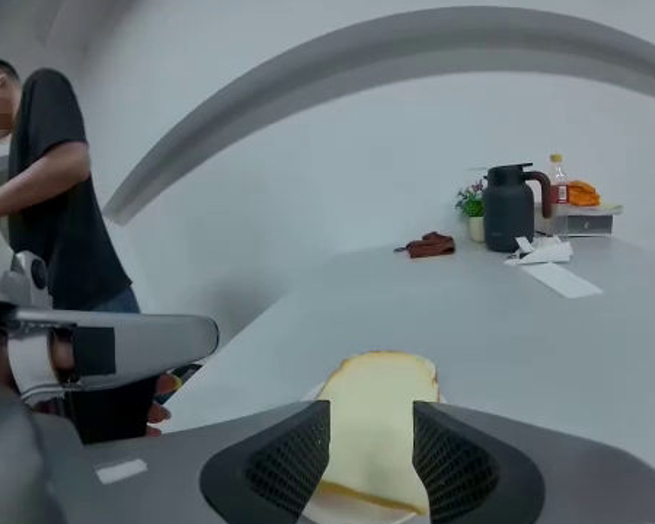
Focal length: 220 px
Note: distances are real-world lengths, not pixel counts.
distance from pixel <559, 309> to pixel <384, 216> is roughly 61.1cm
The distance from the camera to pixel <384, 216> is 75.1cm.
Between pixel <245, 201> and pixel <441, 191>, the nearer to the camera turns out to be pixel <441, 191>.
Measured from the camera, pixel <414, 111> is 61.7cm away.
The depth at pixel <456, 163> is 61.1cm.
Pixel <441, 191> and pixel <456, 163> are 10.3cm apart.
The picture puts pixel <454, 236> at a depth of 67.1cm.
